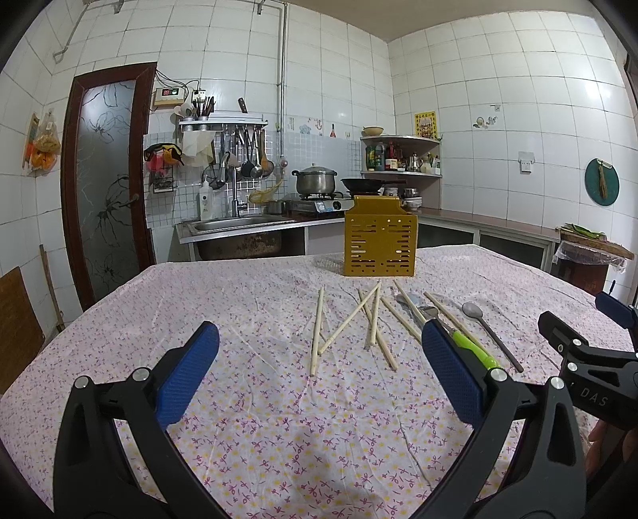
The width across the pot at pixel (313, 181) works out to two hundred thirty-four millimetres.
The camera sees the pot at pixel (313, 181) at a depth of one thousand four hundred thirty-eight millimetres.
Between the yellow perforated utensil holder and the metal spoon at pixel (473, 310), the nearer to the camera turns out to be the metal spoon.
